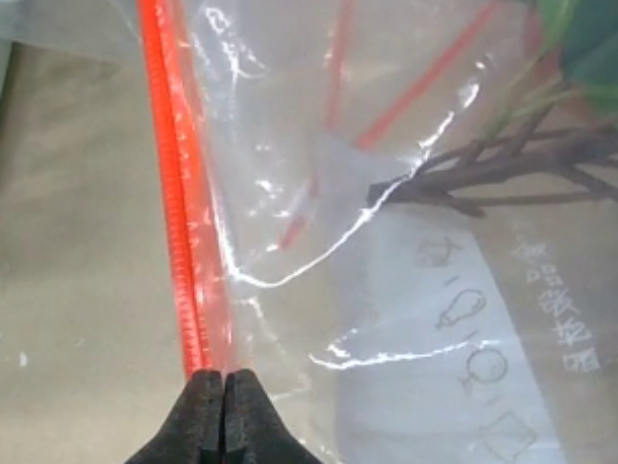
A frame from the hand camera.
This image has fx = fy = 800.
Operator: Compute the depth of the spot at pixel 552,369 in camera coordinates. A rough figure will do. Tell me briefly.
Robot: About 27 cm from the camera.
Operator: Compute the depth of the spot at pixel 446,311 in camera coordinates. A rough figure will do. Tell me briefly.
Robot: About 29 cm from the camera.
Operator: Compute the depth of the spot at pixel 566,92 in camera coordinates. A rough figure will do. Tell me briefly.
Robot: About 28 cm from the camera.
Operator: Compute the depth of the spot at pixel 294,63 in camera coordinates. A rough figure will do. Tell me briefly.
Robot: About 32 cm from the camera.
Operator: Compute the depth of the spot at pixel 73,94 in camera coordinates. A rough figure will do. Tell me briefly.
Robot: About 38 cm from the camera.
